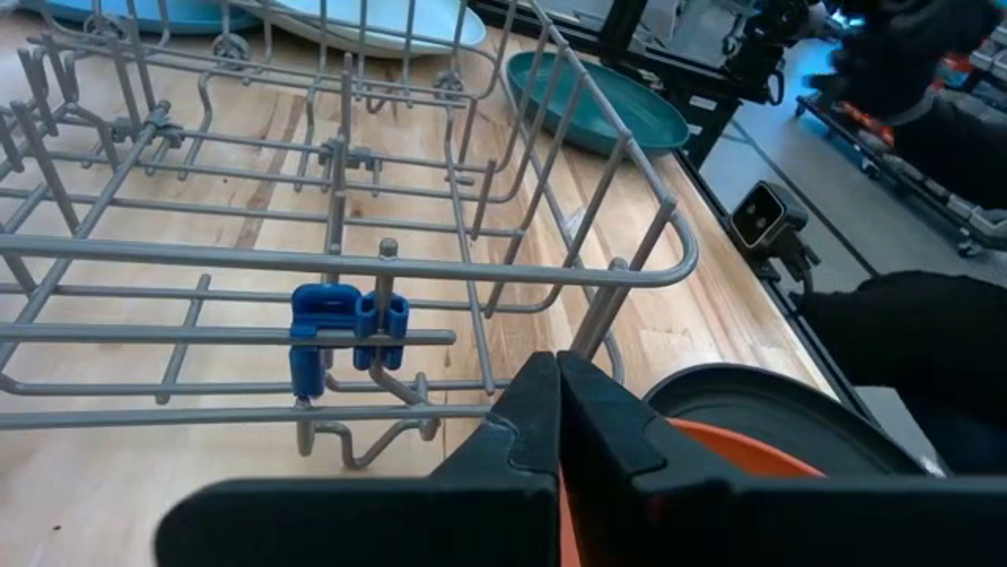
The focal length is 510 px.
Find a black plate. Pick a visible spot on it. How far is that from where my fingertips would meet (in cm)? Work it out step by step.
Where the fingertips would meet: at (555, 377), depth: about 11.0 cm
Black plate: at (740, 399), depth: about 27.9 cm
Forward = object depth - fingertip depth = 27.9 - 11.0 = 16.9 cm
Right of the fingertips: about 11.8 cm
Down from the fingertips: about 4.2 cm
Total distance = sqrt(forward^2 + right^2 + down^2) = sqrt(16.9^2 + 11.8^2 + 4.2^2) = 21.0 cm
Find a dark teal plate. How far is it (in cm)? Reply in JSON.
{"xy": [655, 123], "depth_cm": 55.3}
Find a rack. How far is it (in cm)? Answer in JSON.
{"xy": [162, 134], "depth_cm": 28.7}
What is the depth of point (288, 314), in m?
0.242
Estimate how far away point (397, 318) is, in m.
0.131
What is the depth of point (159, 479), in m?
0.177
